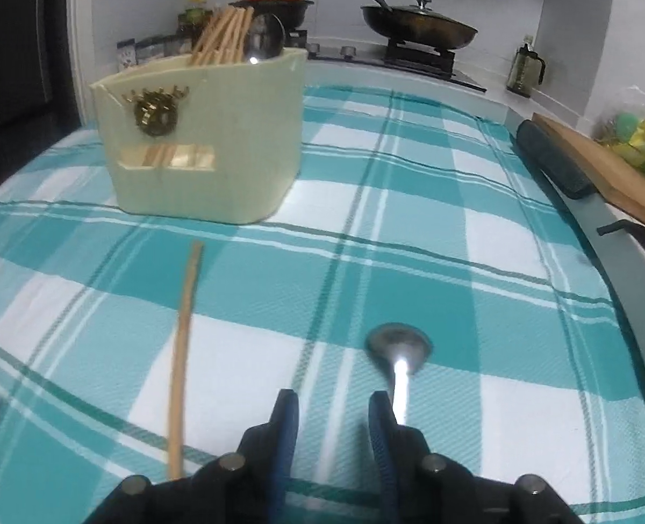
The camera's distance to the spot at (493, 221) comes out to 28.2 cm.
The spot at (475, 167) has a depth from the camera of 37.7 cm.
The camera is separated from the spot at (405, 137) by 42.4 cm.
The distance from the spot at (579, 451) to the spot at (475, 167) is 34.4 cm.
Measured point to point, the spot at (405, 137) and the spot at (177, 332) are 38.2 cm apart.
